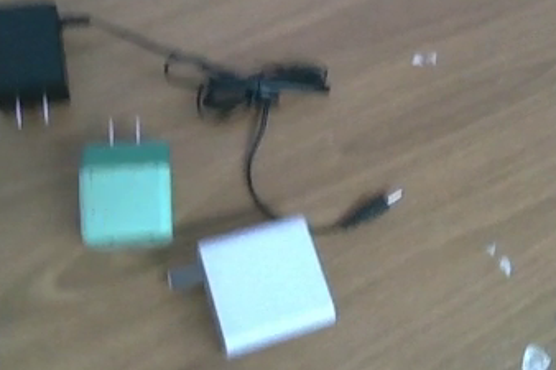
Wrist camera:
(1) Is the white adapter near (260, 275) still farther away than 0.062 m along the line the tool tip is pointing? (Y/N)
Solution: Y
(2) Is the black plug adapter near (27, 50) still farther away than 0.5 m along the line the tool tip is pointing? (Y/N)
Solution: N
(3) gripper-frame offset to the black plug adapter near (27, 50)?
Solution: left: 0.127 m, down: 0.037 m, forward: 0.225 m
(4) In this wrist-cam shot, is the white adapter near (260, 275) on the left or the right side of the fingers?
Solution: left
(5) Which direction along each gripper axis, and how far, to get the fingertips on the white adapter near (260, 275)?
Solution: left: 0.012 m, down: 0.115 m, forward: 0.153 m
